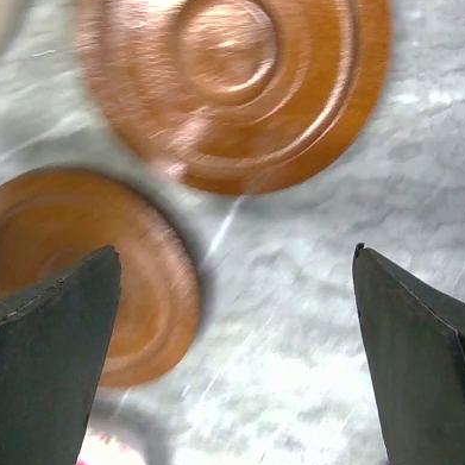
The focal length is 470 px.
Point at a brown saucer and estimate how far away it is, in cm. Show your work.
Pixel: (234, 35)
Edge pixels: (81, 55), (388, 55)
Apparent span = 388 - 81 = 307 px
True span ≈ 11.0 cm
Depth = focal length · true span / apparent span = 470 · 11.0 / 307 = 16.8 cm
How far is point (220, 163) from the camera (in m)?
0.17
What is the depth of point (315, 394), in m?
0.22
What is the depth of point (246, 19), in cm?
15.8
